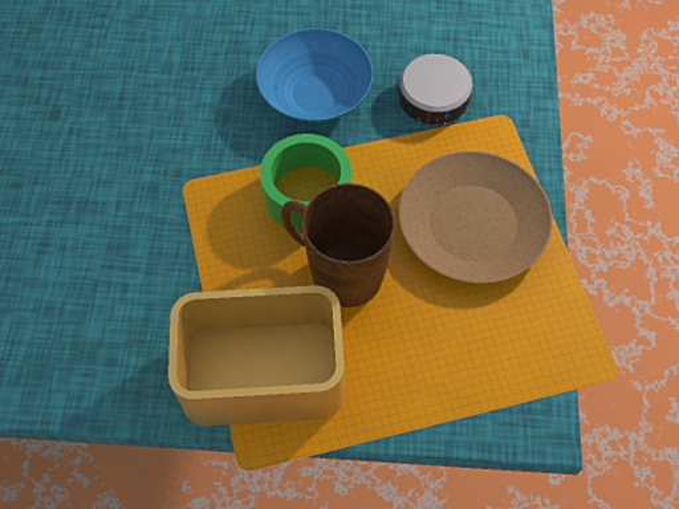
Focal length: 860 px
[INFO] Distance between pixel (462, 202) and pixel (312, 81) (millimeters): 241
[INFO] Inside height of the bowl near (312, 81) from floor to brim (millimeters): 38
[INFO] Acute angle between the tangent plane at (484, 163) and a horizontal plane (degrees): 31
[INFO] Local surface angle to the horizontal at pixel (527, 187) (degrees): 31
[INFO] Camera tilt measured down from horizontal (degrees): 62
